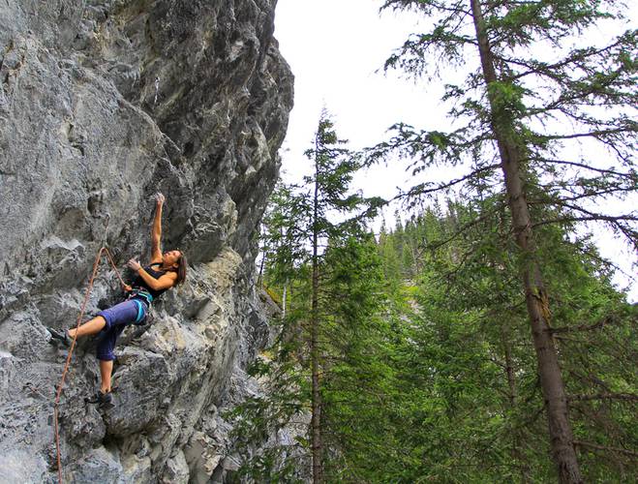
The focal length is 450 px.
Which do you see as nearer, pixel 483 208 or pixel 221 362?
pixel 483 208

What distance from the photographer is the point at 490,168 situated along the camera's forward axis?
8.34 m

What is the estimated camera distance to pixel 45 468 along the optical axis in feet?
19.1

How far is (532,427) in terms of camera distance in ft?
24.3

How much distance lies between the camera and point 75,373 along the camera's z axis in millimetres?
6699

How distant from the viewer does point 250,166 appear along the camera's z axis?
15.7 metres

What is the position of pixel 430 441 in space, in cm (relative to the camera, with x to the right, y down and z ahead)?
(314, 564, 1280)

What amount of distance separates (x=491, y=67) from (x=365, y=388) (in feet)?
25.2

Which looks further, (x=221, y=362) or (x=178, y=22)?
(x=221, y=362)

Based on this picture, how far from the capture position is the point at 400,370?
51.2ft

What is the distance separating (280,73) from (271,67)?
0.71 metres

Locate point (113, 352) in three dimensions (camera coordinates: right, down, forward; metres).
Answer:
(-3.42, 1.85, 7.55)

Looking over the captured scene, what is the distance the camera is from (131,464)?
8.20m

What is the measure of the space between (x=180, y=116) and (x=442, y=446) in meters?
10.8

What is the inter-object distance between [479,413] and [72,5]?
11957mm

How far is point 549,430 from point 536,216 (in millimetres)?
3529

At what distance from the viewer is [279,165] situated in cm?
1991

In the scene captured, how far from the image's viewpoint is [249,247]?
63.3 ft

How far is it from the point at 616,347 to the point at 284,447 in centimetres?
746

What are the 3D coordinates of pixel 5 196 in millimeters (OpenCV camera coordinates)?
(-3740, -548, 5410)

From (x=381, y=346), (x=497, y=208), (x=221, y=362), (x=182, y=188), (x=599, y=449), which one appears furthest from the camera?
(x=381, y=346)

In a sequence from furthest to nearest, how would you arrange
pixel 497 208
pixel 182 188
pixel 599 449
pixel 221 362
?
pixel 221 362 → pixel 182 188 → pixel 497 208 → pixel 599 449

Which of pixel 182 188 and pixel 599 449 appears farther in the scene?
pixel 182 188
